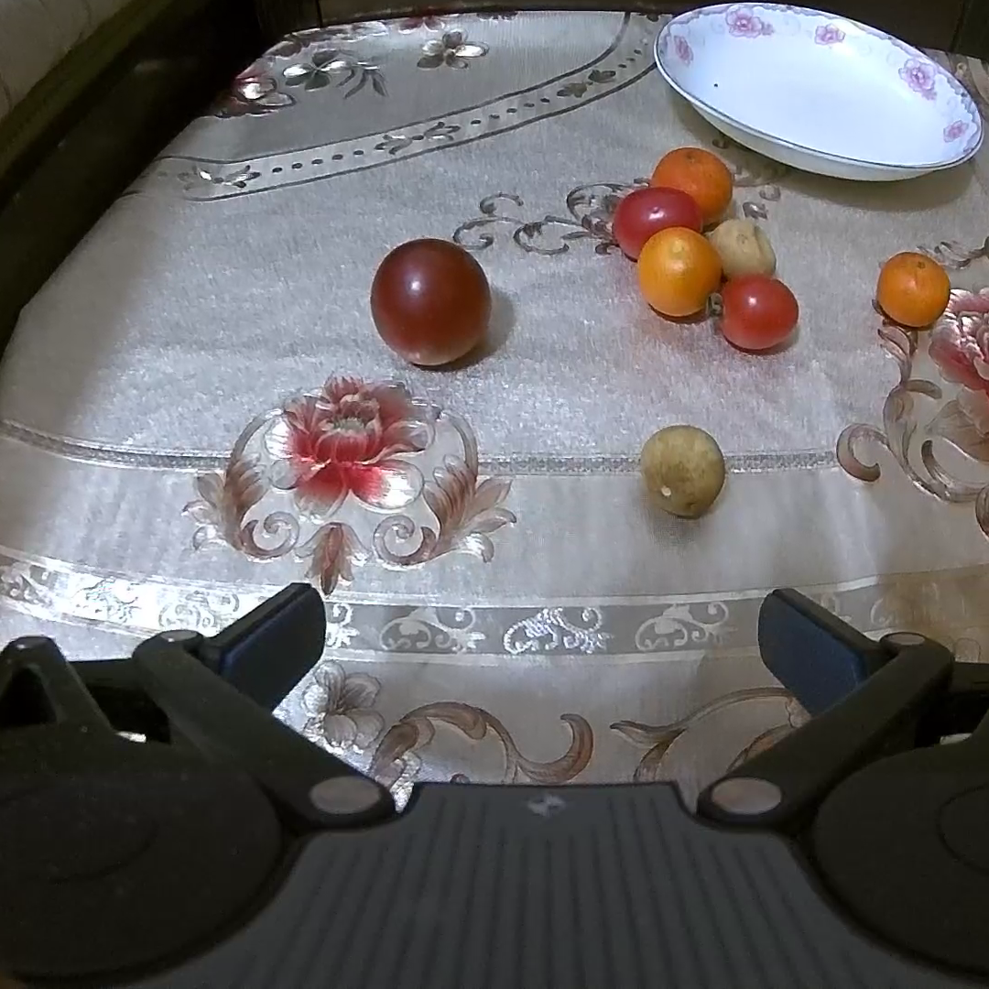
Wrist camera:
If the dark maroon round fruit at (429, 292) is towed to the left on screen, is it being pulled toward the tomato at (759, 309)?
no
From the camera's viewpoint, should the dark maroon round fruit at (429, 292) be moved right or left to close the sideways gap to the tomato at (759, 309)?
right
